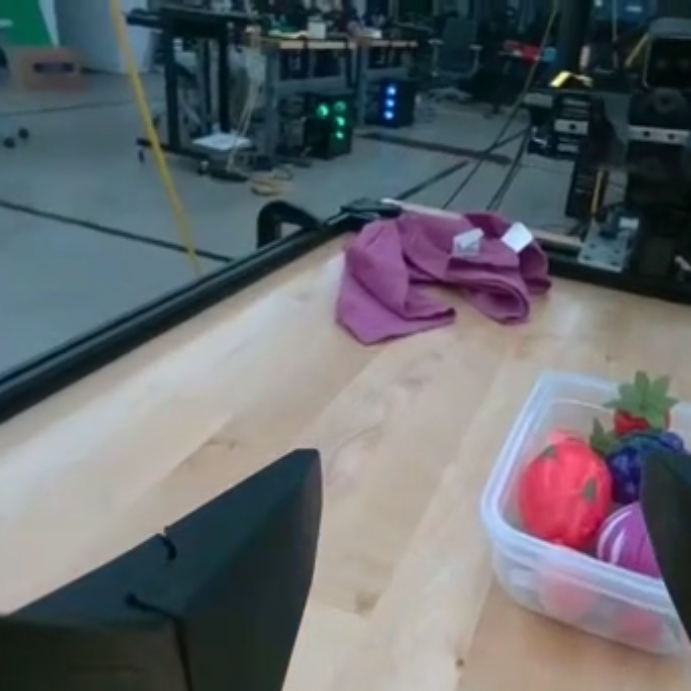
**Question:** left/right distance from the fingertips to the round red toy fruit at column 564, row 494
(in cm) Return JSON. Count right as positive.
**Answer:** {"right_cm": 5.7}

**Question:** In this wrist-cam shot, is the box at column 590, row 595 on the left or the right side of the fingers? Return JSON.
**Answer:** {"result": "right"}

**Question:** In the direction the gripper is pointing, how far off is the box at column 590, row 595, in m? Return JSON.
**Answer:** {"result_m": 0.132}

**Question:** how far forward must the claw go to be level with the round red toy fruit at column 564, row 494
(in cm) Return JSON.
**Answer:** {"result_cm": 18.8}

